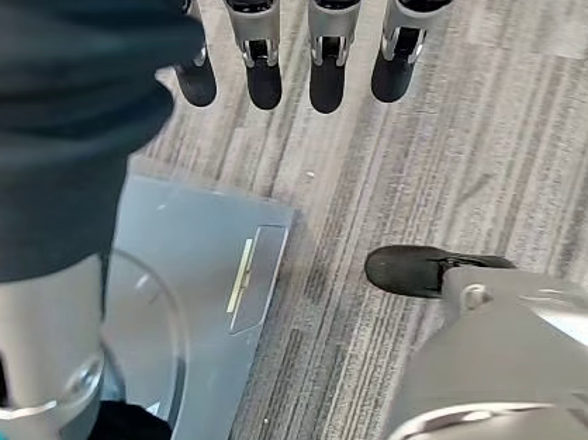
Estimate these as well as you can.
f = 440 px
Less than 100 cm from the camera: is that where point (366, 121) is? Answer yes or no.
Yes.

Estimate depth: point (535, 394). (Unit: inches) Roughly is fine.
Roughly 5 in.

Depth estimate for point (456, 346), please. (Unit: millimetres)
Roughly 169 mm.

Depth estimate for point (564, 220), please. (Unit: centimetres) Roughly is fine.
Roughly 53 cm.

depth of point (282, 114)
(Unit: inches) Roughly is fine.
Roughly 25 in.

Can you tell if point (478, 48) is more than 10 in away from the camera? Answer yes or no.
Yes.

